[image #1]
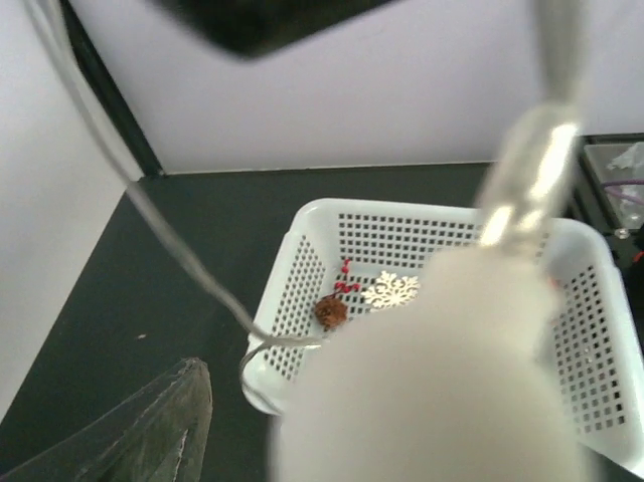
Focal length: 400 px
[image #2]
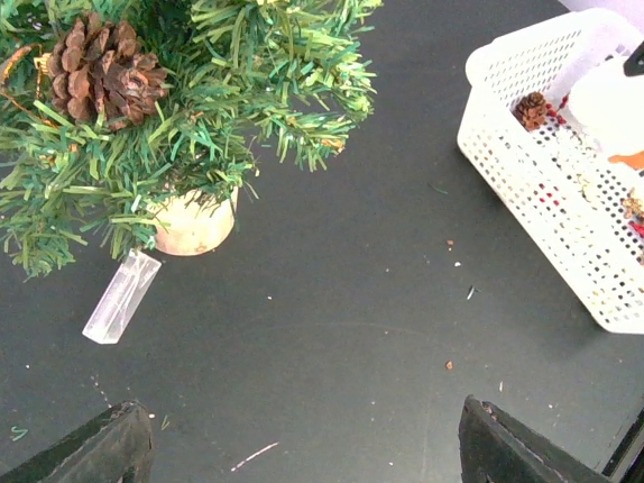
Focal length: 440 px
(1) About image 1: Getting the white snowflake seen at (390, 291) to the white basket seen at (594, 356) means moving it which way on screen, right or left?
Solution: right
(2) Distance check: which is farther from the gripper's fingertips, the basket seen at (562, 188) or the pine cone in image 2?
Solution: basket
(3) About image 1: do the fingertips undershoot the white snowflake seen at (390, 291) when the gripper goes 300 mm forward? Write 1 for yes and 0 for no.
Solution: 1
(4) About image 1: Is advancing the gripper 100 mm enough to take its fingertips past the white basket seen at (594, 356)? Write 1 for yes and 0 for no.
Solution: 0
